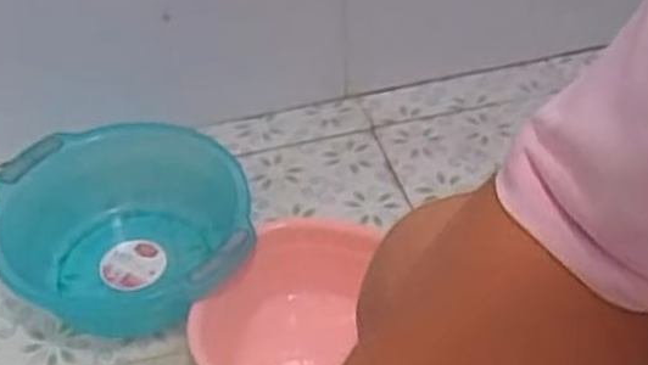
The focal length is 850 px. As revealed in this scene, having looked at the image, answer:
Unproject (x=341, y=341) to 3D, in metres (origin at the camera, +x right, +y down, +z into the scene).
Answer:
(0.021, 0.189, 1.001)

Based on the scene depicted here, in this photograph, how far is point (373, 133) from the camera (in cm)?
123.0

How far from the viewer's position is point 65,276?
103.7 centimetres

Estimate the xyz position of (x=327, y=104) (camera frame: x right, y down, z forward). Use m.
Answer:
(0.004, -0.118, 1.275)

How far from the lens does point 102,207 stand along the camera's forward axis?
1117 millimetres

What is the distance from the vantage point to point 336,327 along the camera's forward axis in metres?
0.999

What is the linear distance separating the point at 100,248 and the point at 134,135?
157mm

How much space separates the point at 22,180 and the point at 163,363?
301mm

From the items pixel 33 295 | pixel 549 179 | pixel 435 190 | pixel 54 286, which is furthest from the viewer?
pixel 435 190

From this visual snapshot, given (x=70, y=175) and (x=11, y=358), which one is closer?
(x=11, y=358)

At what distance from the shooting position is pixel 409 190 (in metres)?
1.149

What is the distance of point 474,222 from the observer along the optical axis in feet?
1.052

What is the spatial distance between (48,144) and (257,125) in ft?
1.050

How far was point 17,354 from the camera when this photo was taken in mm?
959

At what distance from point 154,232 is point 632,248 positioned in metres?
0.904

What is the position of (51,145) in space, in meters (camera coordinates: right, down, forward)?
(-0.350, -0.048, 1.077)

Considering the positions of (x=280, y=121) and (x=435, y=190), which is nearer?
(x=435, y=190)

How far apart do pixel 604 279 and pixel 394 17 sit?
0.966 meters

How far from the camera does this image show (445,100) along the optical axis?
1.259 metres

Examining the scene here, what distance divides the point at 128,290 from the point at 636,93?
0.849 meters

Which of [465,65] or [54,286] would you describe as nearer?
[54,286]

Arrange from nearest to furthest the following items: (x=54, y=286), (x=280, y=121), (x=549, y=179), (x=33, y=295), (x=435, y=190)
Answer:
1. (x=549, y=179)
2. (x=33, y=295)
3. (x=54, y=286)
4. (x=435, y=190)
5. (x=280, y=121)

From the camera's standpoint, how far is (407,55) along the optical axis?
127.8 cm
